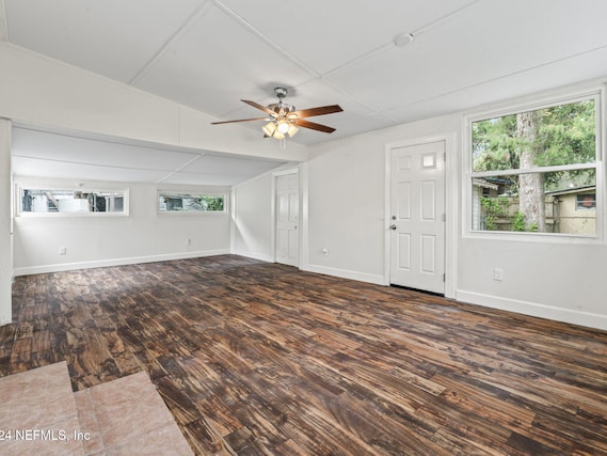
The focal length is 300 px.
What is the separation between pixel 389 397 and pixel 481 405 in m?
0.53

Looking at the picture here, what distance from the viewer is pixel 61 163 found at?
5.31 meters

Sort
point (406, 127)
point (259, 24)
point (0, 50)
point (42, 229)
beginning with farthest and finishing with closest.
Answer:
point (42, 229), point (406, 127), point (0, 50), point (259, 24)

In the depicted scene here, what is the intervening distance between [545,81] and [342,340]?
3.27 m

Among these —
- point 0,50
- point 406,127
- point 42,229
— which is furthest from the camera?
point 42,229

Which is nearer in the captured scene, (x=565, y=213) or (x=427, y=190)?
(x=565, y=213)

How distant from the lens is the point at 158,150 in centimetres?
499

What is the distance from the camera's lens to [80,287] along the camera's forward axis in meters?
4.74

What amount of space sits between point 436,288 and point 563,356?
5.97 feet

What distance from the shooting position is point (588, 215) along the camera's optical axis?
3.02 metres

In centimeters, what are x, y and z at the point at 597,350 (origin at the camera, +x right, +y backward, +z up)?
(243, -242, -101)

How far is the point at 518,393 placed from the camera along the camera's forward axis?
6.09 feet

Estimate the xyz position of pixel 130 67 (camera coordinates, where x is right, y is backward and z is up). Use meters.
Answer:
(-1.91, -3.44, 1.78)

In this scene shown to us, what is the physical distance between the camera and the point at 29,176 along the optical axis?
230 inches

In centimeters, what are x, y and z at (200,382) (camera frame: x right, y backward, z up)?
(-68, -202, -102)

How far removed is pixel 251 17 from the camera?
2473 mm

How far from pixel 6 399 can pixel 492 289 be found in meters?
4.22

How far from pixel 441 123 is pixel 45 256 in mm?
7300

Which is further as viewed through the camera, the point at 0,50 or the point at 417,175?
the point at 417,175

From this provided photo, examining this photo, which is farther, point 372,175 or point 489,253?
point 372,175

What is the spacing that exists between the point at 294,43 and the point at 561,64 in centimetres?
244

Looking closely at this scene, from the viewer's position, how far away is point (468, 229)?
3859 mm

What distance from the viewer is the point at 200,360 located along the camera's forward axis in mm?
2335
